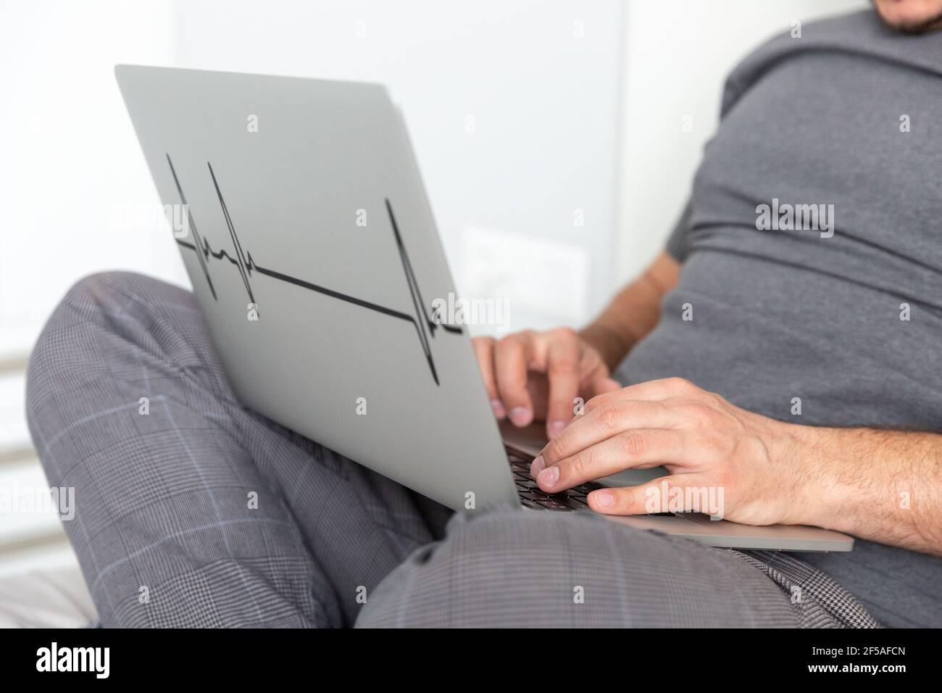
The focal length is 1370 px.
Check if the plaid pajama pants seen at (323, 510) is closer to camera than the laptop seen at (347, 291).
No
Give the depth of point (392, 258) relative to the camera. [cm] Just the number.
62.9
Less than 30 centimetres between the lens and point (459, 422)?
No
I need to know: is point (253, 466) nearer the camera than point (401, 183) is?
No
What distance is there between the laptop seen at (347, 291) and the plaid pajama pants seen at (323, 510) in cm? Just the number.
19.4
